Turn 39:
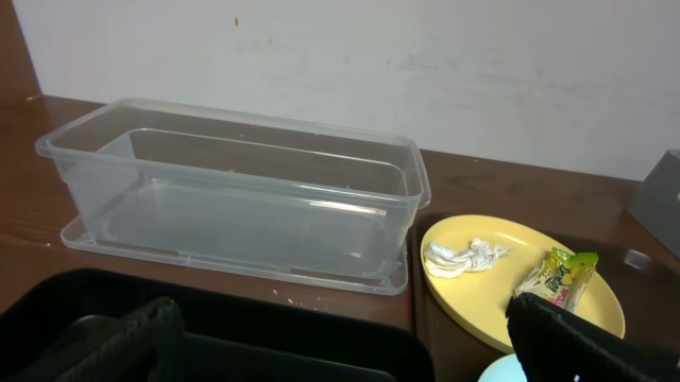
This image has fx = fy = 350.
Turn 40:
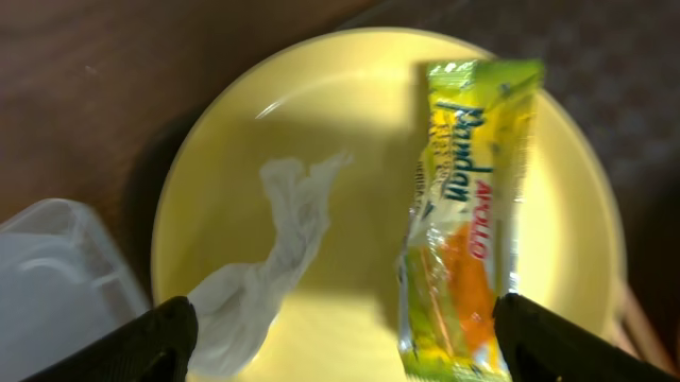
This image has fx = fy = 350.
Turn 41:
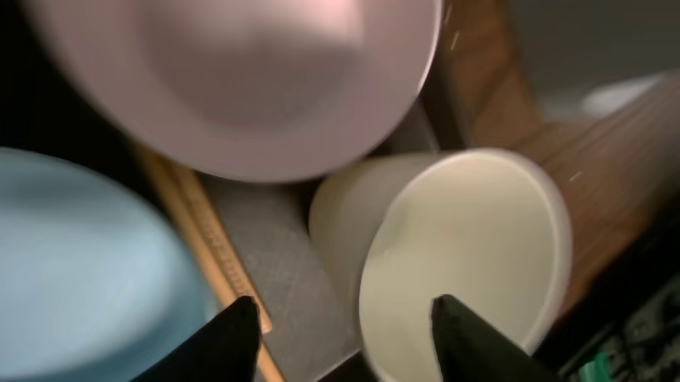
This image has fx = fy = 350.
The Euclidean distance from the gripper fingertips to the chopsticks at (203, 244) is 0.086 meters.
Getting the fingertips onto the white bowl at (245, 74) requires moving 0.041 meters to the left, 0.052 meters up and 0.085 meters forward.
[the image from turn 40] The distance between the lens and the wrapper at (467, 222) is 0.137 meters.
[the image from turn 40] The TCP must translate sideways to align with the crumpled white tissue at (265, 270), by 0.031 meters to the left.
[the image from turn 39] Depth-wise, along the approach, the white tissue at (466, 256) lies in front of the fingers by 0.214 meters.
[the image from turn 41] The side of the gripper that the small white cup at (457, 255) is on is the right.
